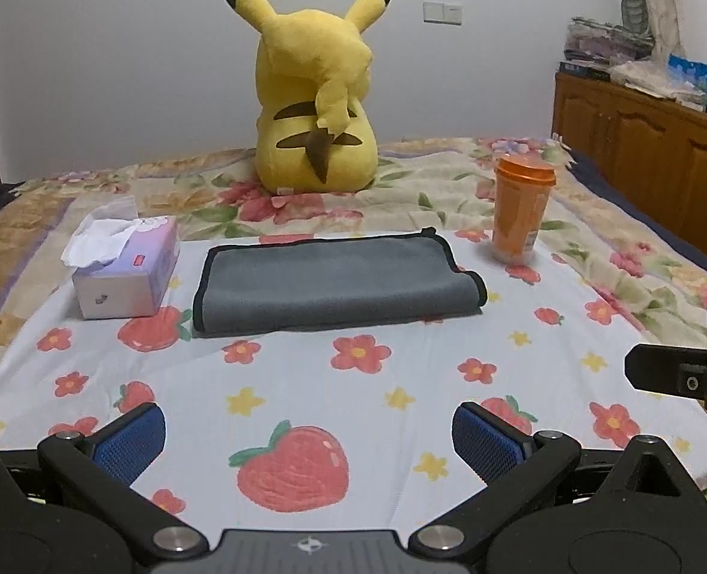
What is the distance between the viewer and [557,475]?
3.10 inches

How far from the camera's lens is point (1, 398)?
0.999ft

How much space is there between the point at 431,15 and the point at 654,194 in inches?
43.84

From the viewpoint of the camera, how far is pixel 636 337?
16.87 inches

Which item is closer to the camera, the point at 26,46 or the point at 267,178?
the point at 267,178

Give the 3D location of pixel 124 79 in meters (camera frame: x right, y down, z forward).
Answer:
(-0.886, -0.840, 1.469)

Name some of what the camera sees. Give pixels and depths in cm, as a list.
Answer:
- pale sheet (308,380): 36.8 cm
- grey towel (338,281): 48.3 cm
- wooden cabinet (668,170): 123.4 cm
- orange cup (522,209): 52.9 cm
- tissue box (128,272): 41.1 cm
- yellow plush toy (317,92): 74.0 cm

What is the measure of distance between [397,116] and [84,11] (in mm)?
1383

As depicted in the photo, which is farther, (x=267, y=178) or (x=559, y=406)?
(x=267, y=178)

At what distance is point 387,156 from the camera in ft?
3.364

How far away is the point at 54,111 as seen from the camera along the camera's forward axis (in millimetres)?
1447

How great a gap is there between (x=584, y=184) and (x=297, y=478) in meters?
1.003

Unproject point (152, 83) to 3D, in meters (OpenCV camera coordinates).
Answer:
(-0.776, -0.819, 1.509)

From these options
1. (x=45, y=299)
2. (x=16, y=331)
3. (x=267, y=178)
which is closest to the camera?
(x=16, y=331)

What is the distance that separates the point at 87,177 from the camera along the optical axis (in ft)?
2.953

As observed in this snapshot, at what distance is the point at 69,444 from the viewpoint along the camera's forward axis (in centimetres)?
8.1

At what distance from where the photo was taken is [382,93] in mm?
1737

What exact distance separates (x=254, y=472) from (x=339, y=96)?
63.2 cm
